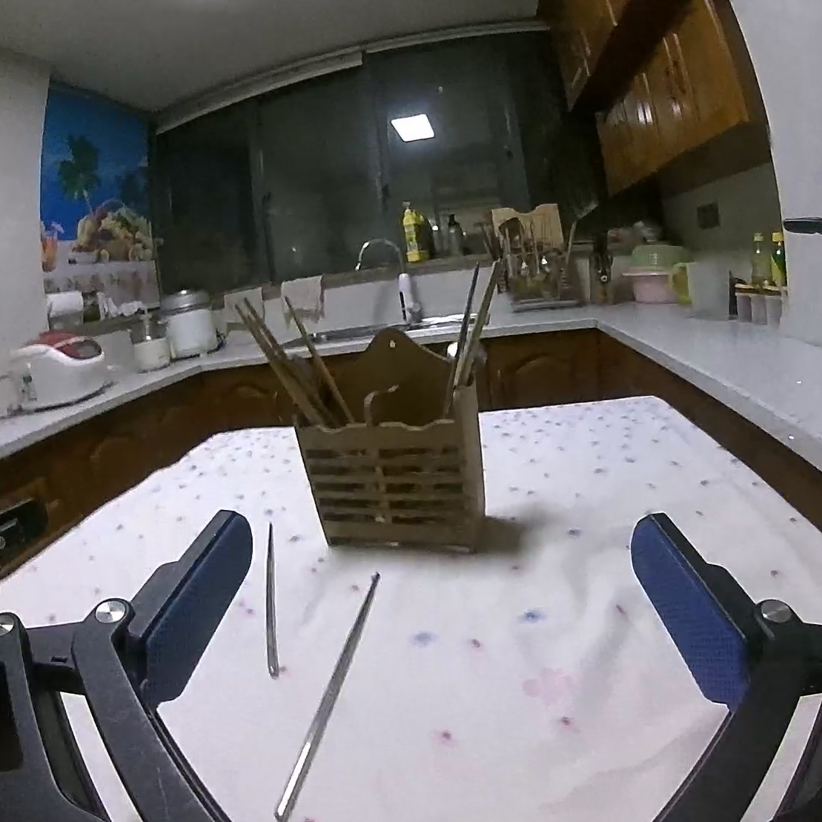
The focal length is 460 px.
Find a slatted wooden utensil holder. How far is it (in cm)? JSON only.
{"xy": [385, 483], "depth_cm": 36.5}
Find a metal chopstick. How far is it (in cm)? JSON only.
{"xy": [316, 731], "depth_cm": 19.0}
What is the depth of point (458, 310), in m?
1.92
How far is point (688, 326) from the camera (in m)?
1.00
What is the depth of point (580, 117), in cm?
181.8
